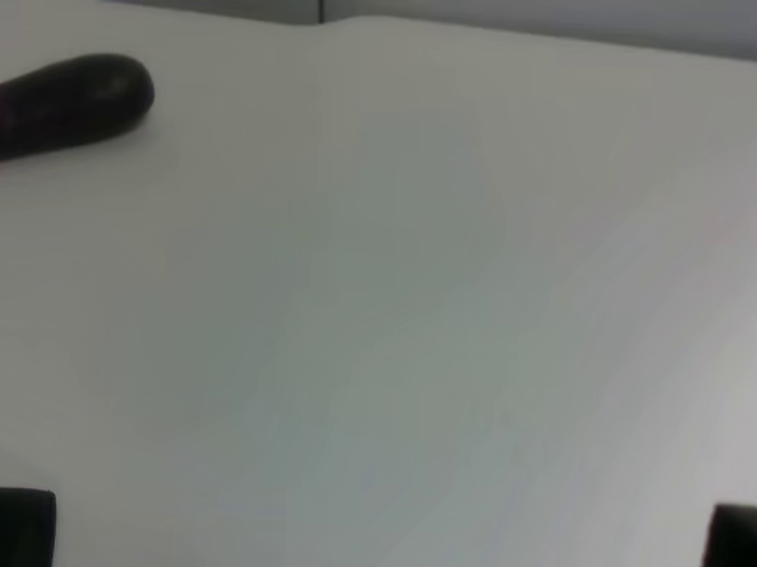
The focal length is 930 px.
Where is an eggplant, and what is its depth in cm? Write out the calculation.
Location: (20, 111)
Endpoints: (5, 83), (23, 156)
Apparent span = √((23 - 5)² + (156 - 83)²) = 75 px
Physical span ≈ 3.9 cm
Depth = focal length · physical span / apparent span = 930 · 3.9 / 75 = 48.4 cm
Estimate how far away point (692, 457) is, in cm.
42.0
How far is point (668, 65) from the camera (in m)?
0.578
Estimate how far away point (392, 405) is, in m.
0.435
